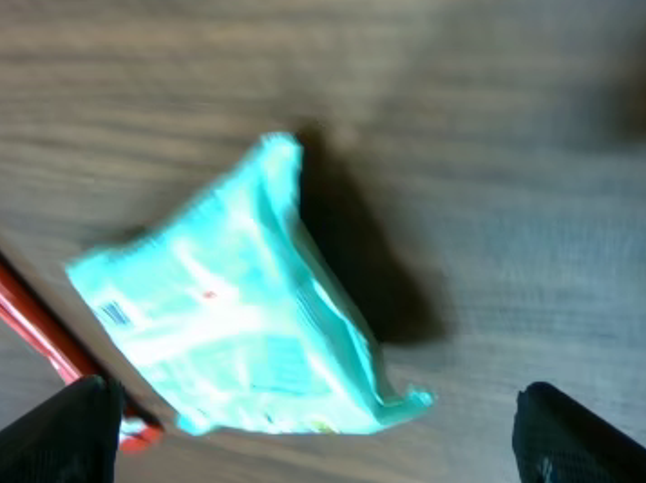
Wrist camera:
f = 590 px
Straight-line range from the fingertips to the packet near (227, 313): 7.1 cm.
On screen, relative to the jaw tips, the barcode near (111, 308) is higher.
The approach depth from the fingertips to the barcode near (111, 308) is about 8.7 cm.
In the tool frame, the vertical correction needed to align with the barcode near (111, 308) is 4.2 cm down.
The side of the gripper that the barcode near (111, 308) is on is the left.
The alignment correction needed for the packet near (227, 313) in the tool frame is 2.6 cm left and 2.5 cm down.
